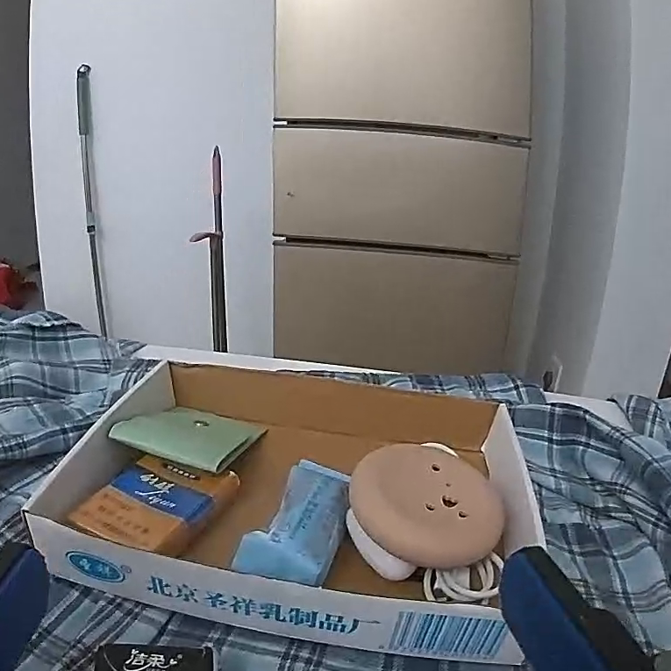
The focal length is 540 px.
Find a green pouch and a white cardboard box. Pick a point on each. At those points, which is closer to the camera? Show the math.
Green pouch: pixel (191, 438), depth ≈ 32.0 cm
White cardboard box: pixel (317, 418), depth ≈ 37.3 cm
Depths: 32.0 < 37.3
Closer: green pouch
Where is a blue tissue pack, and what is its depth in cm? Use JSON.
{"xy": [298, 545], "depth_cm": 24.0}
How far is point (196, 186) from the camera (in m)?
1.567
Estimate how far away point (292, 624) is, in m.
0.215
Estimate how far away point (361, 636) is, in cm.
21.1
